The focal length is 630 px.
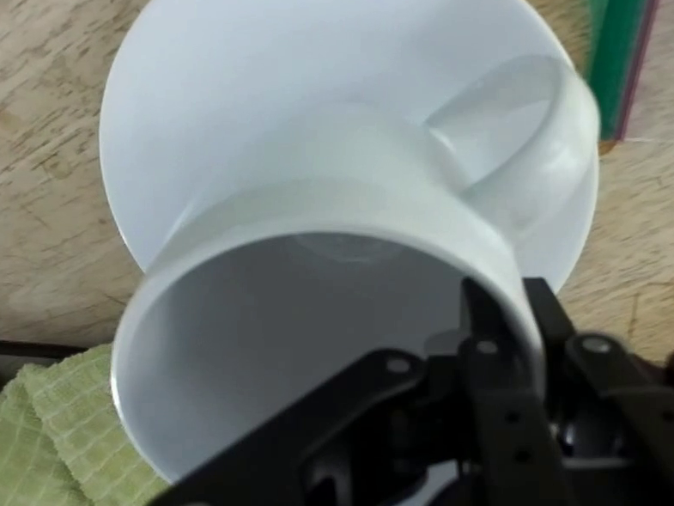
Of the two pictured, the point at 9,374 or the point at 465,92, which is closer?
the point at 465,92

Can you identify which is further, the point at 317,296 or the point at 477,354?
the point at 317,296

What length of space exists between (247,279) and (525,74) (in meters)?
0.108

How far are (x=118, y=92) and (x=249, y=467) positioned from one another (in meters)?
0.155

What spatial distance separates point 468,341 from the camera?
0.130 meters

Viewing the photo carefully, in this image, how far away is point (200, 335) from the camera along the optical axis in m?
0.181

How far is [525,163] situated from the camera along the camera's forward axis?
0.482ft

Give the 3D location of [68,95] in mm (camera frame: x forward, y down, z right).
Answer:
(232, -56, -94)

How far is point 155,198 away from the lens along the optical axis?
23.3 cm

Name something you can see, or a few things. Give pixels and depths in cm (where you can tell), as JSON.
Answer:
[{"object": "green towel", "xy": [9, 468], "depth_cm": 28.4}, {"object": "cup", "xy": [345, 149]}, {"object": "green strip", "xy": [619, 39], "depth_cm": 19.3}, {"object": "plate", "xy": [243, 47], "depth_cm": 20.3}]

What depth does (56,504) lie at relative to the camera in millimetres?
287

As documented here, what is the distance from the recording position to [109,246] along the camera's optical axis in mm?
264

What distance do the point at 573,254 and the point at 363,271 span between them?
0.245 ft

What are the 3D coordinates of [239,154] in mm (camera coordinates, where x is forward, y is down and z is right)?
(224, -35, -34)

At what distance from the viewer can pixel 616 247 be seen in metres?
0.232

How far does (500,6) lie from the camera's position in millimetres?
182

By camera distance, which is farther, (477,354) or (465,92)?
(465,92)
